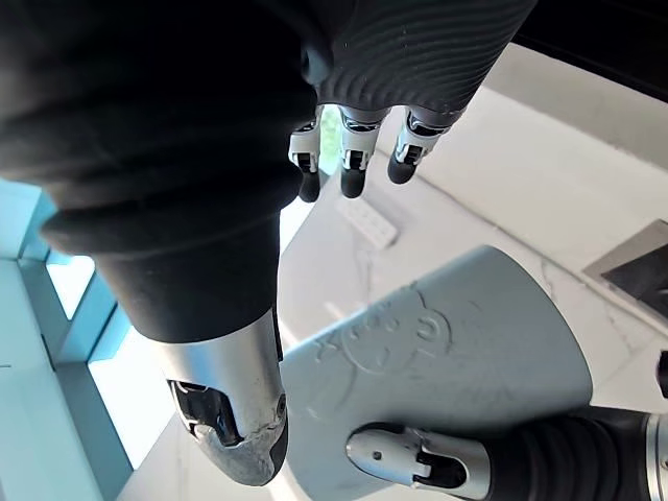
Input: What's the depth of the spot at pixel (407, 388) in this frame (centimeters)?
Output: 13.9 cm
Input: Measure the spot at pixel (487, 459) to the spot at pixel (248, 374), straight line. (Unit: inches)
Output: 4.4 in
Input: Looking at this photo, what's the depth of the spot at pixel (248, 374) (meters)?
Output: 0.068 m
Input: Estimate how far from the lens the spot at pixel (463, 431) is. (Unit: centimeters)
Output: 13.4 cm
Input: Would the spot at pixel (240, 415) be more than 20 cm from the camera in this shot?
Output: no
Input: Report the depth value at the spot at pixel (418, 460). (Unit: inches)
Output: 4.9 in
